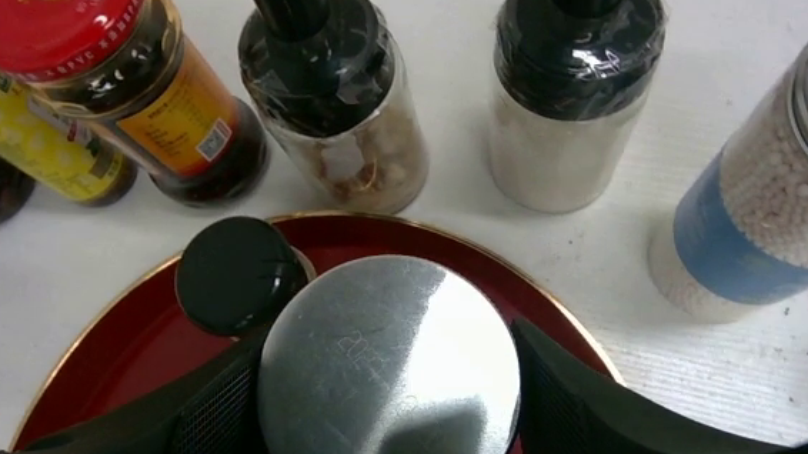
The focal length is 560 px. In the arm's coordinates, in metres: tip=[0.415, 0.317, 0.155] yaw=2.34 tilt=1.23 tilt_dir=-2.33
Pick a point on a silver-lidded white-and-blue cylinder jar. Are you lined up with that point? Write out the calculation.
Silver-lidded white-and-blue cylinder jar: pixel (387, 391)
Spot straight below the gripper: (396, 333)
Error right in the picture ≈ 0.004 m
Error up in the picture ≈ -0.019 m
Picture right, in the arm's axes = (cos(yaw), sin(yaw)) = (cos(2.34), sin(2.34)) = (-0.696, 0.718)
Picture up, in the arm's axes = (-sin(yaw), cos(yaw)) = (-0.718, -0.696)
Move = error right × picture right + error up × picture up = 0.004 × (-0.696, 0.718) + (-0.019) × (-0.718, -0.696) = (0.011, 0.016) m
Target = tip + move = (0.415, 0.317) + (0.011, 0.016) = (0.426, 0.333) m
Distance to move = √(0.011² + 0.016²) = 0.019 m
Lined up (within 0.02 m)? 0.019 < 0.02, so yes
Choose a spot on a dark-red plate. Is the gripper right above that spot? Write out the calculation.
Dark-red plate: pixel (129, 343)
Spot straight below the gripper: (396, 333)
Error right in the picture ≈ -0.161 m
Error up in the picture ≈ 0.029 m
Picture right, in the arm's axes = (cos(yaw), sin(yaw)) = (cos(2.34), sin(2.34)) = (-0.696, 0.718)
Picture up, in the arm's axes = (-sin(yaw), cos(yaw)) = (-0.718, -0.696)
Move = error right × picture right + error up × picture up = -0.161 × (-0.696, 0.718) + 0.029 × (-0.718, -0.696) = (0.091, -0.136) m
Target = tip + move = (0.415, 0.317) + (0.091, -0.136) = (0.506, 0.181) m
Distance to move = √(0.091² + (-0.136)²) = 0.164 m
Lined up (within 0.02 m)? 0.164 ≥ 0.02, so no
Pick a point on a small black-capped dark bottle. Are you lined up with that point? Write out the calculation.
Small black-capped dark bottle: pixel (239, 274)
Spot straight below the gripper: (396, 333)
Error right in the picture ≈ -0.054 m
Error up in the picture ≈ 0.026 m
Picture right, in the arm's axes = (cos(yaw), sin(yaw)) = (cos(2.34), sin(2.34)) = (-0.696, 0.718)
Picture up, in the arm's axes = (-sin(yaw), cos(yaw)) = (-0.718, -0.696)
Move = error right × picture right + error up × picture up = -0.054 × (-0.696, 0.718) + 0.026 × (-0.718, -0.696) = (0.019, -0.057) m
Target = tip + move = (0.415, 0.317) + (0.019, -0.057) = (0.434, 0.260) m
Distance to move = √(0.019² + (-0.057)²) = 0.060 m
Lined up (within 0.02 m)? 0.060 ≥ 0.02, so no
